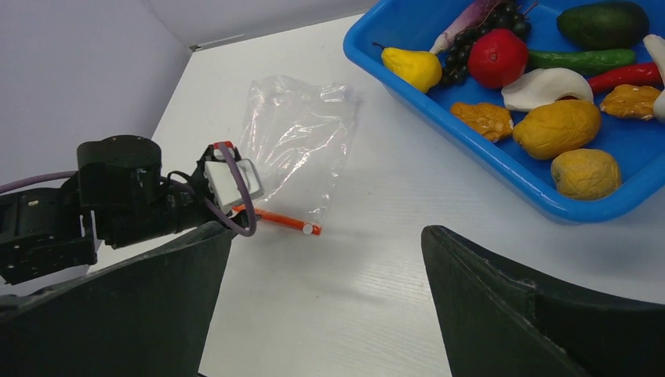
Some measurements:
the red pepper seen at x=638, y=75 distance from lens = 0.376 m
the red pepper seen at x=638, y=75 offset from gripper (L/R) = 0.348 m right
